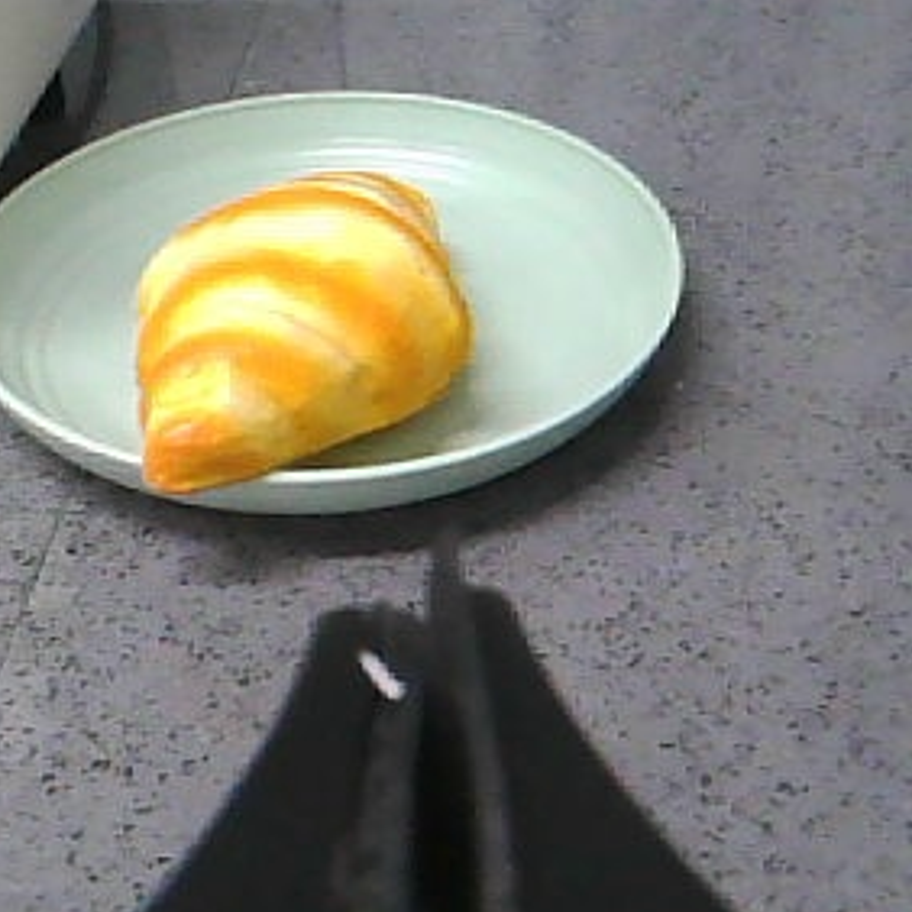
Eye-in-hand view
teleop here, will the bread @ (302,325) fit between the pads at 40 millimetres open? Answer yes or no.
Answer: no
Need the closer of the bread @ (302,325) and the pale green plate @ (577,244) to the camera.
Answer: the bread
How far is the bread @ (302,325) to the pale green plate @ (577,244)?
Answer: 0.130 metres
